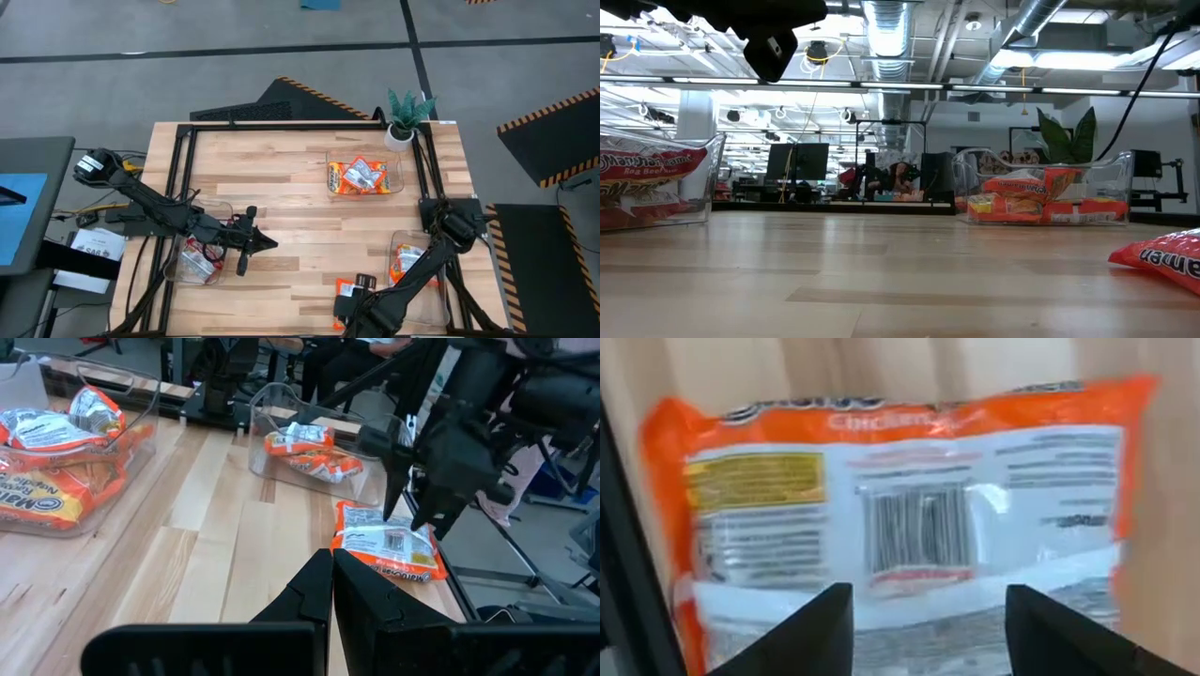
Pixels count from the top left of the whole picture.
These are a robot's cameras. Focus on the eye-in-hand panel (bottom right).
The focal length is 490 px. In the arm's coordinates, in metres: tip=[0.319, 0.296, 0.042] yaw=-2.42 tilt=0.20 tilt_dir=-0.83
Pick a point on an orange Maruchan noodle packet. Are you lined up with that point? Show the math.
Orange Maruchan noodle packet: pixel (916, 535)
Spot straight below the gripper: (923, 573)
Error right in the image ≈ -0.002 m
Error up in the image ≈ 0.011 m
Image right, in the arm's axes = (cos(yaw), sin(yaw)) = (cos(-2.42), sin(-2.42)) = (-0.751, -0.661)
Image up, in the arm's axes = (-sin(yaw), cos(yaw)) = (0.661, -0.751)
Move = error right × image right + error up × image up = -0.002 × (-0.751, -0.661) + 0.011 × (0.661, -0.751) = (0.009, -0.007) m
Target = tip + move = (0.319, 0.296) + (0.009, -0.007) = (0.328, 0.289) m
Length of the move = √(0.009² + (-0.007)²) = 0.011 m
Lined up (within 0.02 m)? 0.011 < 0.02, so yes
